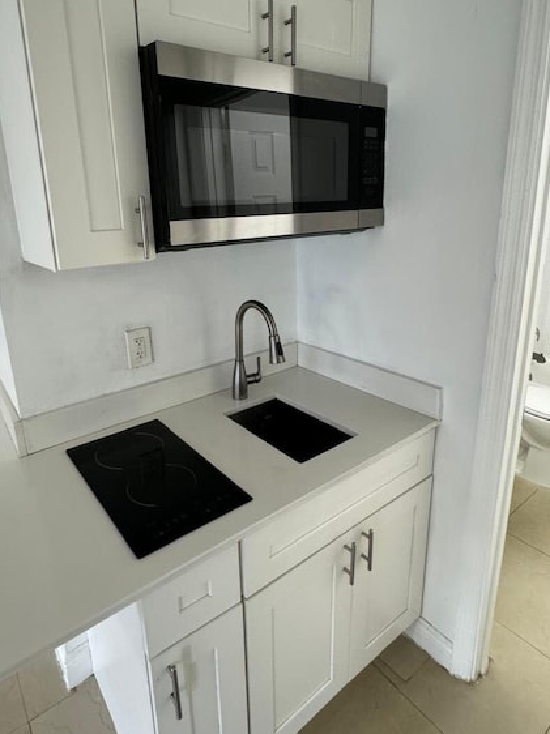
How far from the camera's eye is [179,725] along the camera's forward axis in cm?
104

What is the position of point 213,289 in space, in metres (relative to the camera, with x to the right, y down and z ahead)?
(-0.22, -0.28, 1.52)

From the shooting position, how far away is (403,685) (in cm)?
166

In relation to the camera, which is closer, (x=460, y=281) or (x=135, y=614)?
(x=135, y=614)

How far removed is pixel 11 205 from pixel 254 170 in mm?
632

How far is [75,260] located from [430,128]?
104 centimetres

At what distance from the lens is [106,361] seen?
52.3 inches

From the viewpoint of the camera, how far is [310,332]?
1.84m

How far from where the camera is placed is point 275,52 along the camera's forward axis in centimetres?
107

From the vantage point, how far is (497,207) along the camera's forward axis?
1.17 metres

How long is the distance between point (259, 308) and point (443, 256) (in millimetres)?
566

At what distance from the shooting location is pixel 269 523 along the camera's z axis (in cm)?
107

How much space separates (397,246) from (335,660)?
1.26 m

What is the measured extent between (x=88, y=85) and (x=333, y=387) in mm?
1236

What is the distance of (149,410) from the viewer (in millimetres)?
1461

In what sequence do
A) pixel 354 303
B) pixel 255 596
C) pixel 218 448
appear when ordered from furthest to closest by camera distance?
pixel 354 303 → pixel 218 448 → pixel 255 596

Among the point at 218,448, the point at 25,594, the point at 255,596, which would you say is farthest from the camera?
the point at 218,448

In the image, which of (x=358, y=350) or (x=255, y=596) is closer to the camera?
(x=255, y=596)

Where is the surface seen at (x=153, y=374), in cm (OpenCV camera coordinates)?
(-40, 1, 145)

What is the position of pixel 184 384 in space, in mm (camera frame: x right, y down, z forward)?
(-312, 48, 1525)

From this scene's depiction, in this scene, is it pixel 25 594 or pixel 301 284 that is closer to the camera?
pixel 25 594

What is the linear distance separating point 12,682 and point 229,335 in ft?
4.71

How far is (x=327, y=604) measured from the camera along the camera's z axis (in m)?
1.33
